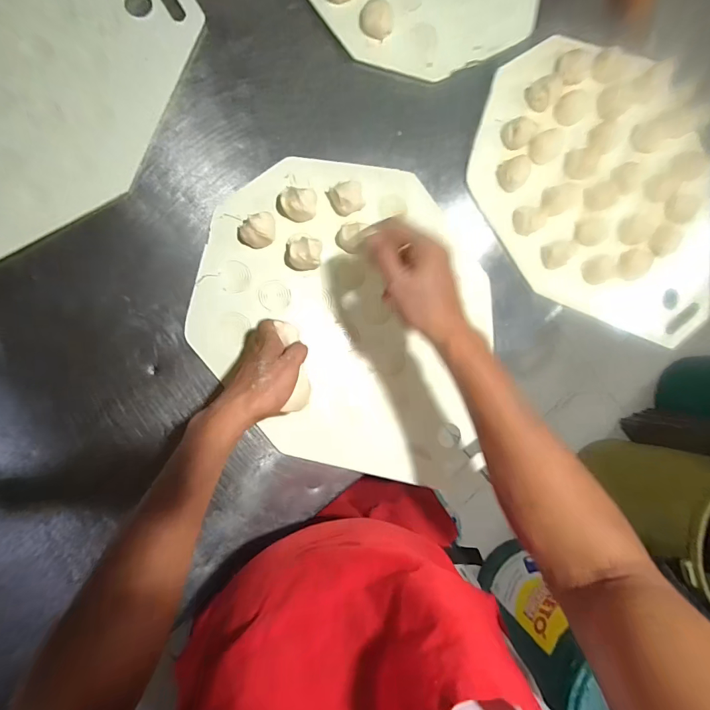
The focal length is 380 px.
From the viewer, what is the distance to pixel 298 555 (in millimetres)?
387

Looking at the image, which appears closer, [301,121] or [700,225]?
[301,121]

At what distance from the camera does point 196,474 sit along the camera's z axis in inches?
12.94

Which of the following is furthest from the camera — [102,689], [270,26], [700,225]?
[700,225]

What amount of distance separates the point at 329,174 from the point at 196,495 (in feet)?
1.463

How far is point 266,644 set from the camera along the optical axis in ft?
0.961

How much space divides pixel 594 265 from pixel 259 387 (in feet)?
1.800

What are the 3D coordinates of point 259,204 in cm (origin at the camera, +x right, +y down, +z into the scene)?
(-13.2, -20.8, 52.6)

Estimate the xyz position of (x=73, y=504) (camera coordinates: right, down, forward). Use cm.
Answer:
(-36.9, 19.6, 49.9)

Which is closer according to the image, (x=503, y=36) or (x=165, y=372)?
(x=165, y=372)

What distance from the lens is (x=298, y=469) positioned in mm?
540

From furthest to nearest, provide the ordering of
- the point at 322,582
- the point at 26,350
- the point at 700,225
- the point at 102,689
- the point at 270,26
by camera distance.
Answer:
the point at 700,225
the point at 270,26
the point at 26,350
the point at 322,582
the point at 102,689

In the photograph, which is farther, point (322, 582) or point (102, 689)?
point (322, 582)

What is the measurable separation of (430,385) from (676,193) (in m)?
0.516

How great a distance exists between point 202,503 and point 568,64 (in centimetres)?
78.1

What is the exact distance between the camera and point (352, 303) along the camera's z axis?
1.779 feet

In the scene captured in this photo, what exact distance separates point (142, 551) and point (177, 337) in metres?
0.287

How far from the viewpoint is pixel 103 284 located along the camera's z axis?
1.648 feet

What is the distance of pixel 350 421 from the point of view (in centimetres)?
55.7

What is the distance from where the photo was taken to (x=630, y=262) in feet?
2.021

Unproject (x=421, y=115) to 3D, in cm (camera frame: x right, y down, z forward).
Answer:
(10.0, -36.2, 57.5)

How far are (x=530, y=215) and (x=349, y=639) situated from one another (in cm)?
56.0

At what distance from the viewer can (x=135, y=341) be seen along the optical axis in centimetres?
50.2
